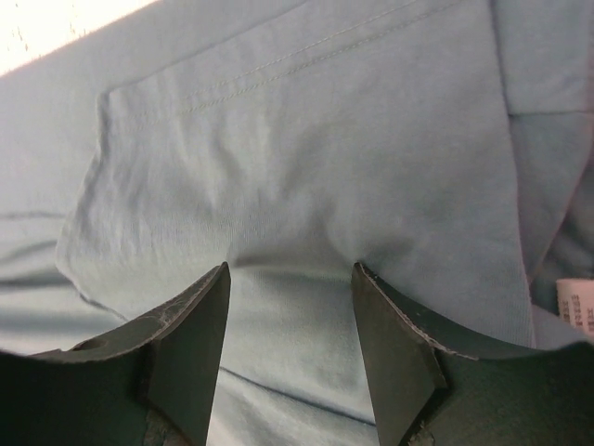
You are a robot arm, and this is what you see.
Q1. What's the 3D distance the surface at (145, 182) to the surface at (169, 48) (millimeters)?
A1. 69 millimeters

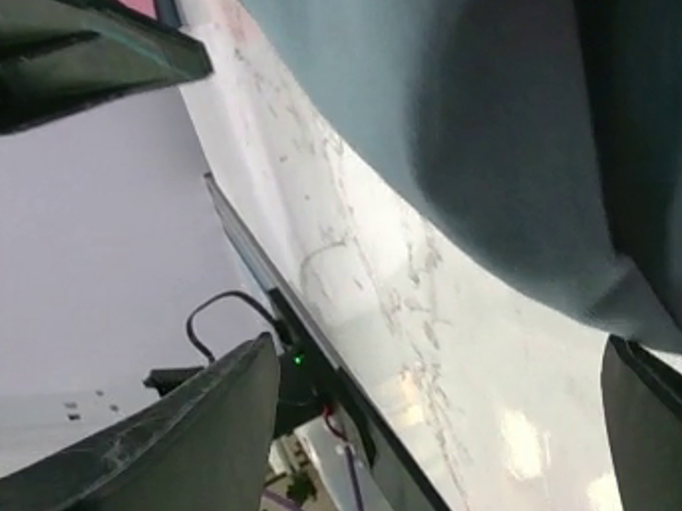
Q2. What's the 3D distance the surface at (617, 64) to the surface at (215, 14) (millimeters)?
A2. 362 millimeters

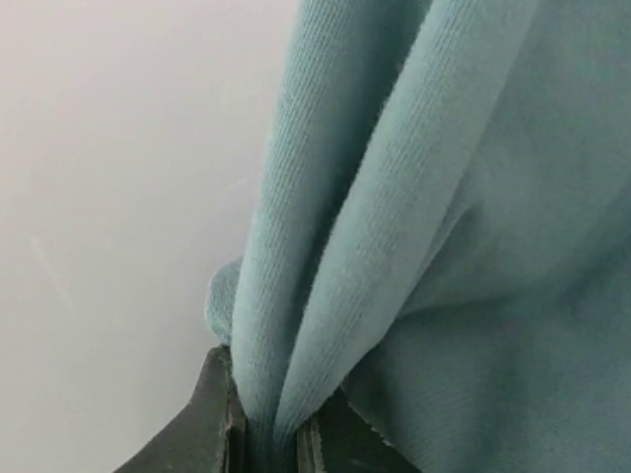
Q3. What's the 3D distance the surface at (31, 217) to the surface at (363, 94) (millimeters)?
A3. 113 millimeters

